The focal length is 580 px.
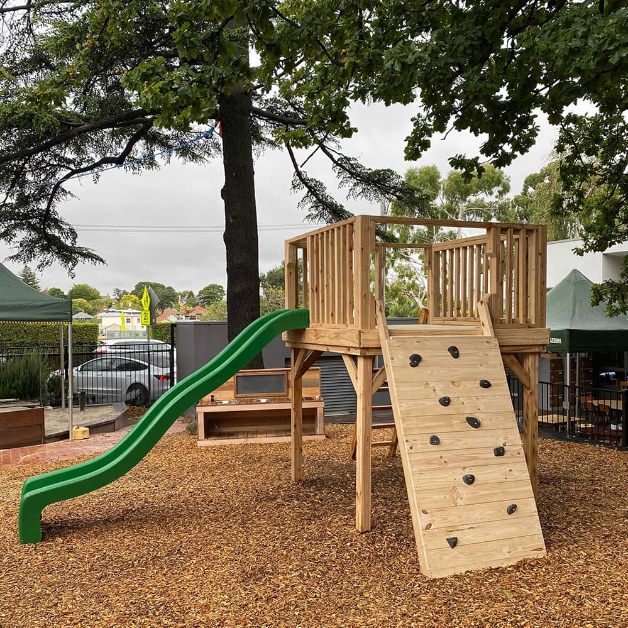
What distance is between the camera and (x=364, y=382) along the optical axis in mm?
5324

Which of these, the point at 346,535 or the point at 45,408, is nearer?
the point at 346,535

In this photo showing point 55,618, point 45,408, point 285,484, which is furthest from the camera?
point 45,408

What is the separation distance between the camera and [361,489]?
17.0ft

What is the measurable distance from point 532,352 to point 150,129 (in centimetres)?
1048

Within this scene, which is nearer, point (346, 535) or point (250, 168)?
point (346, 535)

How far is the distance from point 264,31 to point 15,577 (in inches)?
217

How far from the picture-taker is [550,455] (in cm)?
858

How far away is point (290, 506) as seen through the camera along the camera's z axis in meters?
6.06

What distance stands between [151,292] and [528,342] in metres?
14.1

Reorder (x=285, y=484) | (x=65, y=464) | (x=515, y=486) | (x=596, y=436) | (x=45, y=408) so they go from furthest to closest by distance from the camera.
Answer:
(x=45, y=408) → (x=596, y=436) → (x=65, y=464) → (x=285, y=484) → (x=515, y=486)

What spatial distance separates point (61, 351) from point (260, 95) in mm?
6755

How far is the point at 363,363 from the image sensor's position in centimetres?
533

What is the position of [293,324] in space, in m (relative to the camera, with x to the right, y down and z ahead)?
(-0.23, 0.12, 6.61)

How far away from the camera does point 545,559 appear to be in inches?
179

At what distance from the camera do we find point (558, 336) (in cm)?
1049

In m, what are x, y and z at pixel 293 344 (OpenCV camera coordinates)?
(-0.25, 0.38, 7.13)

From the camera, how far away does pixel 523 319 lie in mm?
6043

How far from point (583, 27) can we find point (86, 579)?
6.32m

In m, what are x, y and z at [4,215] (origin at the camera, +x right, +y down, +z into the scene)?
(-6.56, -2.09, 12.17)

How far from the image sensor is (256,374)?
32.9ft

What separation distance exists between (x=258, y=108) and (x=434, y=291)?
6924mm

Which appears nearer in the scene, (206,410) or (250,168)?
(206,410)
